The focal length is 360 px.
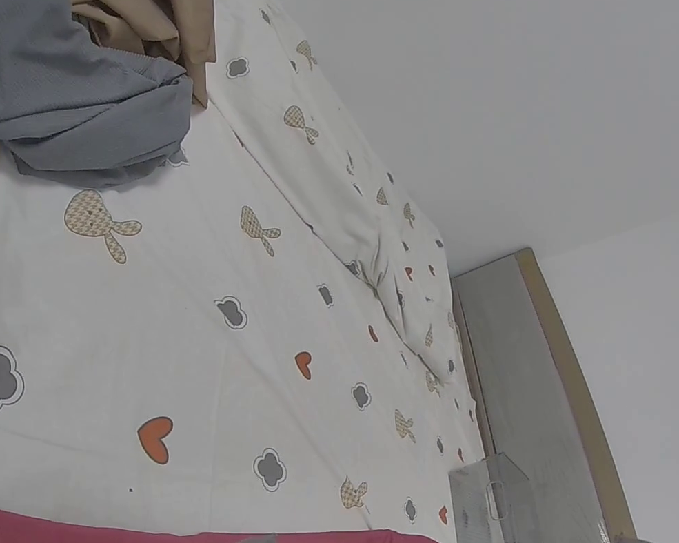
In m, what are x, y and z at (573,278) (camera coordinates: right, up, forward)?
(1.064, 0.014, 1.438)

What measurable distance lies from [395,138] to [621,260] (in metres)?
1.159

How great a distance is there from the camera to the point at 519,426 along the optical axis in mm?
1052

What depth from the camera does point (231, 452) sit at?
0.350m

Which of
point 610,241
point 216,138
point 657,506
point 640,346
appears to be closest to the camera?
point 216,138

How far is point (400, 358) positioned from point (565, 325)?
38.07 inches

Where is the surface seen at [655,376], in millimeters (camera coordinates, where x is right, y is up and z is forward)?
(1177, -338, 961)

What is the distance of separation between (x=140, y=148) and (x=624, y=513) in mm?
1434

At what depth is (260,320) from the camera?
49.1 cm

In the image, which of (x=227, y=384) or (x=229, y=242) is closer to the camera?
(x=227, y=384)

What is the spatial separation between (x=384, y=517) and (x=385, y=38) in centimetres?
115.8

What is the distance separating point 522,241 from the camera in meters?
1.521

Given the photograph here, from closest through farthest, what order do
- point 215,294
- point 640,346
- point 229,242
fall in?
point 215,294 → point 229,242 → point 640,346

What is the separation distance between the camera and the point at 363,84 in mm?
1060

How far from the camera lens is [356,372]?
627 mm

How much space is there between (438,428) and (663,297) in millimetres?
1195

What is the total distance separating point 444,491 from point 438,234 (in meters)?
0.959

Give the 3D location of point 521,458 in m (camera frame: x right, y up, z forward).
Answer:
(0.596, -0.616, 0.977)

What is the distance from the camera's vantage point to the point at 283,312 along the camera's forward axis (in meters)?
0.543

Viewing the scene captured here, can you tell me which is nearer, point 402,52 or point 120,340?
point 120,340

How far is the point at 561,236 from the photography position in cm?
148.1

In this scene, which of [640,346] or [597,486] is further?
[640,346]

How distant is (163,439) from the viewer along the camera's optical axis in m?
0.300
